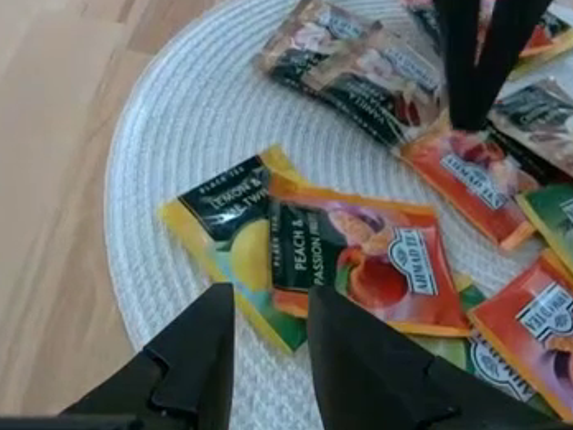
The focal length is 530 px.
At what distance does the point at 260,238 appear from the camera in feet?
0.710

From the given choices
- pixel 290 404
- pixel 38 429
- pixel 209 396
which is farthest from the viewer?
pixel 290 404

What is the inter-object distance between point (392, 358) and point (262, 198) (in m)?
0.157

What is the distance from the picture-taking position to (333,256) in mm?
216

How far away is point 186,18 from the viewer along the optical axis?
0.297m

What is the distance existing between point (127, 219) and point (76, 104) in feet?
0.236

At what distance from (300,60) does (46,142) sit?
0.137m

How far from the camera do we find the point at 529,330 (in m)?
0.212

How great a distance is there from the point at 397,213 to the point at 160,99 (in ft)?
0.403

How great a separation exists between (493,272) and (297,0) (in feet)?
0.642

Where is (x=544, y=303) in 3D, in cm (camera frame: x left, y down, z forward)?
(-10.2, 3.5, 22.2)

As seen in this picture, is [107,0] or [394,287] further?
[107,0]

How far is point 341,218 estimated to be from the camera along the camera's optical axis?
229mm

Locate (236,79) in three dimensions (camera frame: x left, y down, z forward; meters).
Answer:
(0.026, -0.069, 0.272)

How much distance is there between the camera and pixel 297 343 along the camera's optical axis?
0.632 feet

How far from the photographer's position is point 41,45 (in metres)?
0.262

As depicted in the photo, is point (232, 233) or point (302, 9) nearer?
point (232, 233)

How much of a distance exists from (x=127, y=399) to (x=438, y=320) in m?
0.168

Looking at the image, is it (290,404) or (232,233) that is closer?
(290,404)

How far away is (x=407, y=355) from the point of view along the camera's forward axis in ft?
0.253

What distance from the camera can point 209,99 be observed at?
260 mm

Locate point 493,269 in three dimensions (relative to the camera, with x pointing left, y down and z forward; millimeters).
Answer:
(-86, 23, 233)

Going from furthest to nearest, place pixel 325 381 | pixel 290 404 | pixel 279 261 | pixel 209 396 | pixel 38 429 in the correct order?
1. pixel 279 261
2. pixel 290 404
3. pixel 325 381
4. pixel 209 396
5. pixel 38 429
